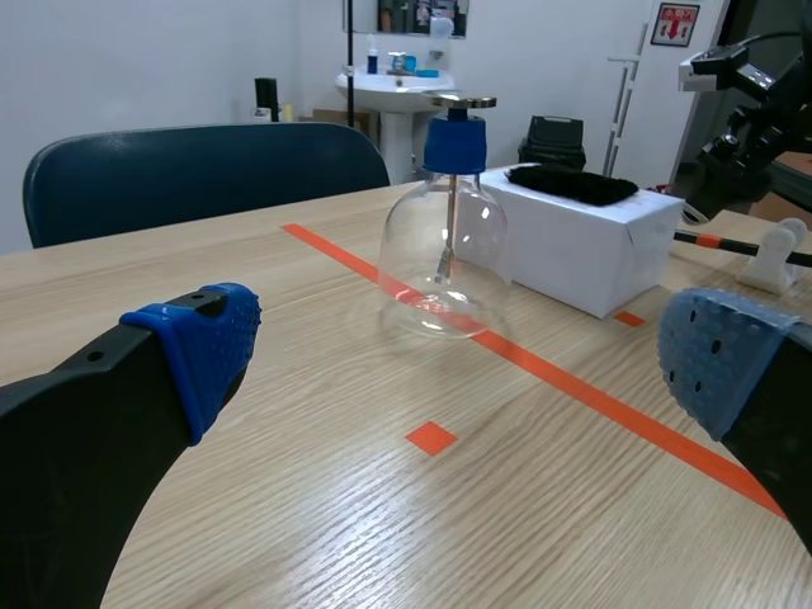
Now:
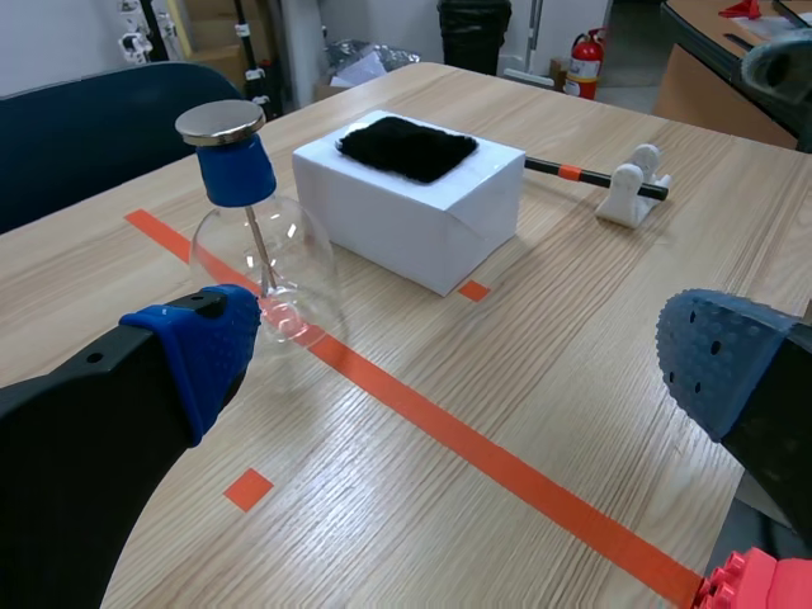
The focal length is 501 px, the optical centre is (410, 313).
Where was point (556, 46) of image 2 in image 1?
hidden
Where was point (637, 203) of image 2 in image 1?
[784, 270]
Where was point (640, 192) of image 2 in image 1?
[789, 258]
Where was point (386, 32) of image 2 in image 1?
hidden
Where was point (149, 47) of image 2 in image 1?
hidden
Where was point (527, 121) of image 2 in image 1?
hidden
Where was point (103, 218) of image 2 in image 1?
[261, 225]
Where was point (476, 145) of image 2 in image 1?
[637, 189]
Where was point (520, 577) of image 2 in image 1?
[761, 564]
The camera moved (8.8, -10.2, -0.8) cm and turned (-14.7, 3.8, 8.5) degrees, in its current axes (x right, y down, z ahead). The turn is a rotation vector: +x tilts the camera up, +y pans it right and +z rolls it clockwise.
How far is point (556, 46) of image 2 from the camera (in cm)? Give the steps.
Same point in image 1: hidden, so can't triangulate
Depth by eye ≈ 237.2 cm
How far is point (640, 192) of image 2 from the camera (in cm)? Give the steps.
Same point in image 1: (789, 258)
Lens distortion: small
Corrected for the turn = (789, 258) rotated by (14.7, -3.8, -8.5) degrees = (744, 71)
Parallax in y = 71 − 192 = -121 px
Pixels from centre = 71 − 313 = -242 px
Depth = (focal length × move down − pixels from centre × move ahead) / parallax = (501 × (-10.2) − (-242) × (-0.8)) / (-121) = (-5110.2 − 193.6) / (-121) = -5303.8 / (-121) = 43.8 cm
